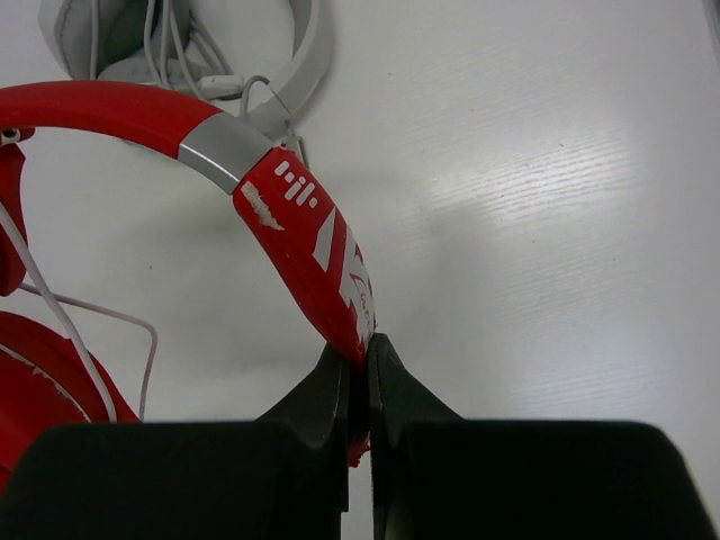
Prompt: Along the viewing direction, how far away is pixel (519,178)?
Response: around 347 millimetres

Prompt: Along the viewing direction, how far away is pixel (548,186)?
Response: around 343 millimetres

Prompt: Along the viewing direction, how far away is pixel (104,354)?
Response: around 447 millimetres

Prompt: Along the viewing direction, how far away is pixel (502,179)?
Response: around 349 millimetres

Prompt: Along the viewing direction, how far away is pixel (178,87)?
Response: around 298 millimetres

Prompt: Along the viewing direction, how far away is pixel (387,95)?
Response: around 359 millimetres

